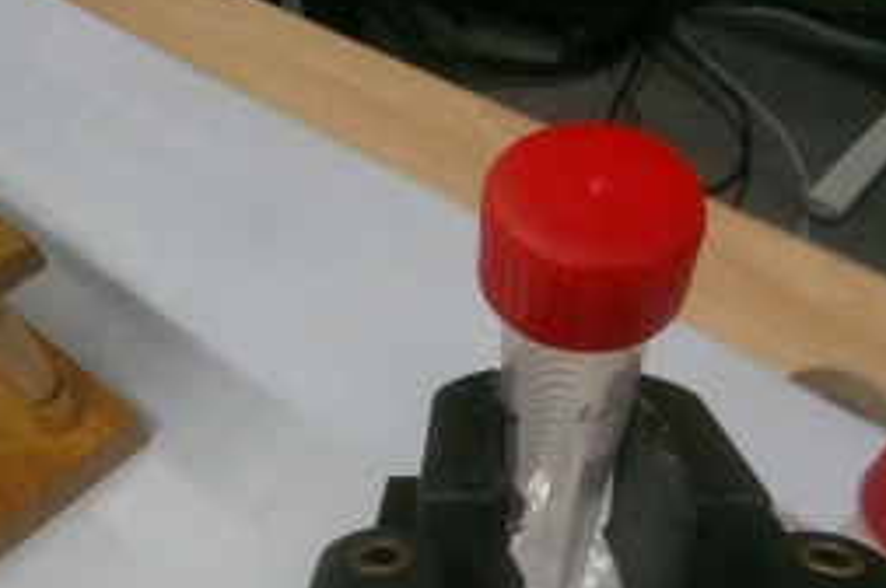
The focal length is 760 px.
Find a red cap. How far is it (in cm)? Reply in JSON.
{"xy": [593, 197], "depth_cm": 5.6}
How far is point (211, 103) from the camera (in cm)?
37.6
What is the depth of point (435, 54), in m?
1.441
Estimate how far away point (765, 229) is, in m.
0.350
